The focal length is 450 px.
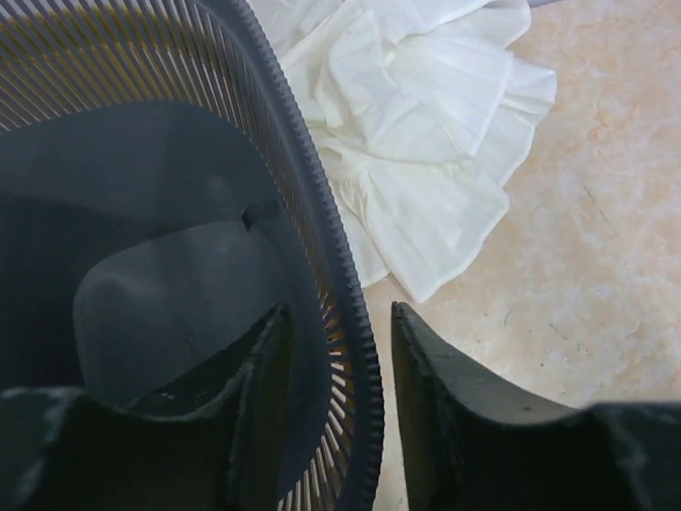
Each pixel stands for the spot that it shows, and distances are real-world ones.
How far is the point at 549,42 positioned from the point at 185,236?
0.48 metres

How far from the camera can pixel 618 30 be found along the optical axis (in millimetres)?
551

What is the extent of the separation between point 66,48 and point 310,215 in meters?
0.15

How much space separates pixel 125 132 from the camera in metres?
0.27

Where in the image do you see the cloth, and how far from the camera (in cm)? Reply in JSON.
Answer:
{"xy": [427, 116], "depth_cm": 44.3}

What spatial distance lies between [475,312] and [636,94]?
0.33m

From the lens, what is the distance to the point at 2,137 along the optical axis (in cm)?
24.2

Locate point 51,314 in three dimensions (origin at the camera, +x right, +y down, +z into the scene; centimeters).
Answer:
(-24.8, 5.0, 38.5)

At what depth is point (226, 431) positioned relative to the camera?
0.218 feet

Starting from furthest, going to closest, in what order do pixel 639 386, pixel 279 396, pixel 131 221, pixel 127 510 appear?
1. pixel 639 386
2. pixel 131 221
3. pixel 279 396
4. pixel 127 510

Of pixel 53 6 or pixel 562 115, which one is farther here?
pixel 562 115

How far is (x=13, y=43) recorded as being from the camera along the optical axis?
0.20 metres

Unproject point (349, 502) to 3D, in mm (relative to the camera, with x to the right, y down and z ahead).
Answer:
(3, 71, 129)

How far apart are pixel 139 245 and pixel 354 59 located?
265 mm

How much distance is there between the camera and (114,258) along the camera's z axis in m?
0.42

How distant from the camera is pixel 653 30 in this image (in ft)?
1.81

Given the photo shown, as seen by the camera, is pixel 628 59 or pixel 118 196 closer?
pixel 118 196

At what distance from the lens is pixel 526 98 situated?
18.96 inches
